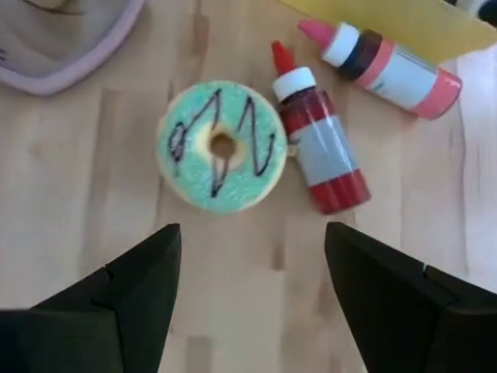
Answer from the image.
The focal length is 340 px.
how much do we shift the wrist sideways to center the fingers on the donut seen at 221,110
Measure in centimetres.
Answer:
Left 1.5 centimetres
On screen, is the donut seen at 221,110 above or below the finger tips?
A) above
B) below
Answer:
A
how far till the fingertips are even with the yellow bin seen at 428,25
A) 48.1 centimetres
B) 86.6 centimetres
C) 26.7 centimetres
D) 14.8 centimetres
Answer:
D
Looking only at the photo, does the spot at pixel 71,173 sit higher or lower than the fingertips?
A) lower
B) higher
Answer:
B
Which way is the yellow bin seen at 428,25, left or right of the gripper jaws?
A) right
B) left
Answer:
A
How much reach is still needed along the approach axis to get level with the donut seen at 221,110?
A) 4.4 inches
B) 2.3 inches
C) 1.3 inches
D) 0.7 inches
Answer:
A
